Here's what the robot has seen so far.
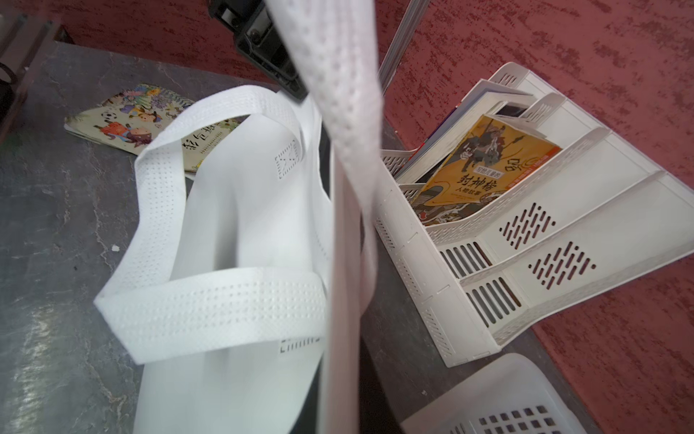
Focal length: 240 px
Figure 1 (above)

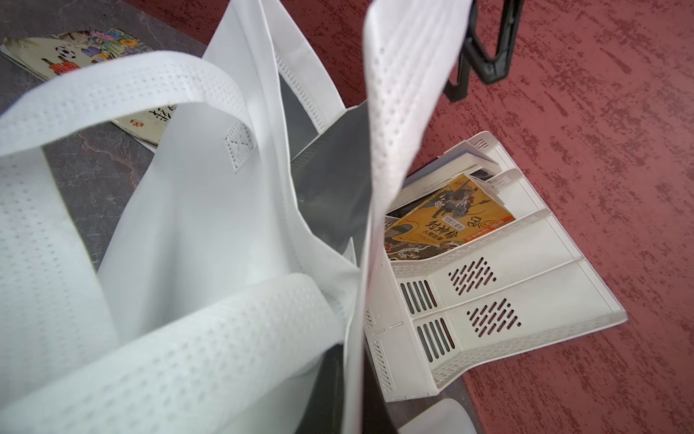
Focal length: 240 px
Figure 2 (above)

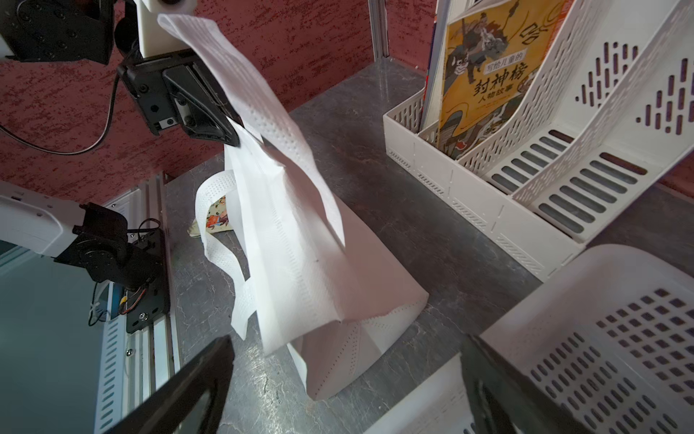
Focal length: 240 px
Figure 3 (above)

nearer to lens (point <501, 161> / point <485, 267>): point <485, 267>
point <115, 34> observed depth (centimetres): 26.2
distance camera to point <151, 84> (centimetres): 21.6
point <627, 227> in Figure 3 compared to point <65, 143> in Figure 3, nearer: point <627, 227> in Figure 3
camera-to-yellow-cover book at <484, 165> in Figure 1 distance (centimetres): 35.5
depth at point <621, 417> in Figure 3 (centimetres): 23.6
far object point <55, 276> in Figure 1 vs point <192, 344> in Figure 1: point <55, 276> in Figure 1
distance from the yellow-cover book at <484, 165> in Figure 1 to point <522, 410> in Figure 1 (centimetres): 28.5
